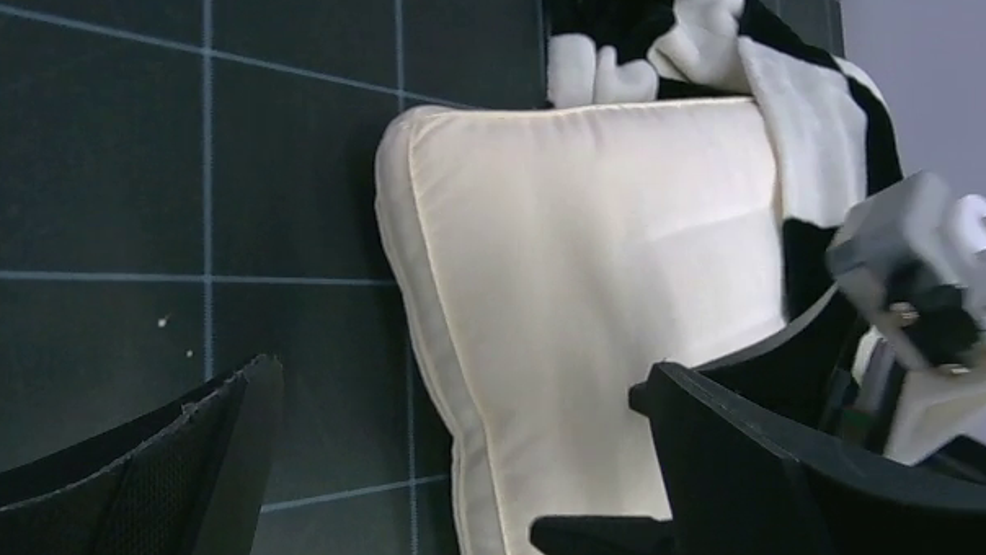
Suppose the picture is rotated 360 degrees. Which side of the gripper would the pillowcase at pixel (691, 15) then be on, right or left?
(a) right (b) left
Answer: (a)
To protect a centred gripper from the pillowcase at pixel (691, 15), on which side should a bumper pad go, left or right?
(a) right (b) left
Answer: (a)
